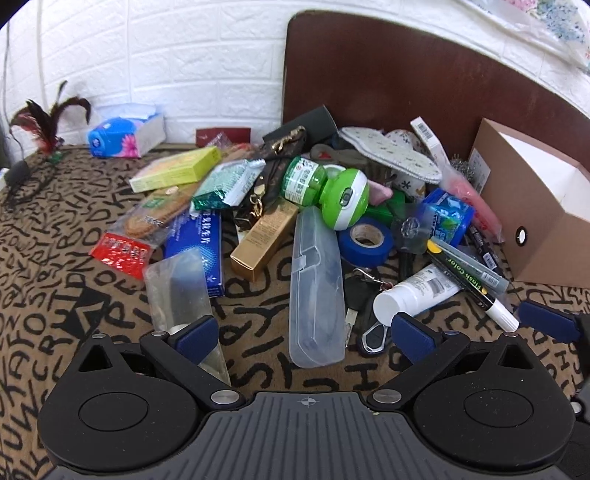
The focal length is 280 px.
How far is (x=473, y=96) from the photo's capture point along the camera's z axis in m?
0.356

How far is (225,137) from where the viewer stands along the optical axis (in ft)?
1.304

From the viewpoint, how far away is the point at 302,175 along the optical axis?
0.817 feet

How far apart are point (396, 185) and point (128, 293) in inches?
13.13

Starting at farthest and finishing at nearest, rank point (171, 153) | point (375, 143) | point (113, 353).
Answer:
point (171, 153) > point (375, 143) > point (113, 353)

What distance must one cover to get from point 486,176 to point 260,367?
0.424m

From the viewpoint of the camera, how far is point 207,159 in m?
0.318

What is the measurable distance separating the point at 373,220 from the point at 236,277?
0.159m

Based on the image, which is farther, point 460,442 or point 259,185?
point 259,185

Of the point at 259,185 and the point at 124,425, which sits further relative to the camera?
the point at 259,185

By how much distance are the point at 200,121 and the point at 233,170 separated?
0.291 meters

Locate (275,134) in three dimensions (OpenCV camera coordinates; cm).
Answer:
(-4.2, -16.1, 35.8)

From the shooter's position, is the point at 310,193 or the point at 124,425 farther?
the point at 310,193

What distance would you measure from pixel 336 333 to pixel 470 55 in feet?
1.549

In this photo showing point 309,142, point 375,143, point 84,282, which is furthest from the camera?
point 309,142

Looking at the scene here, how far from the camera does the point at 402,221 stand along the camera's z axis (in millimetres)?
287

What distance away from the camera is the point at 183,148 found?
44.7 centimetres

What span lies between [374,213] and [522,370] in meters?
0.261

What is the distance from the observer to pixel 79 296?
0.679ft

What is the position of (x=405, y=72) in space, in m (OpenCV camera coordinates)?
(0.162, -0.288, 0.359)

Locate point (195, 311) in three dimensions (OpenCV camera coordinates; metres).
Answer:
(-0.085, 0.047, 0.196)

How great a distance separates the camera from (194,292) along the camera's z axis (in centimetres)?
20.6

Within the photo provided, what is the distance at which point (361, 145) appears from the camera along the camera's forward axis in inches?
12.29
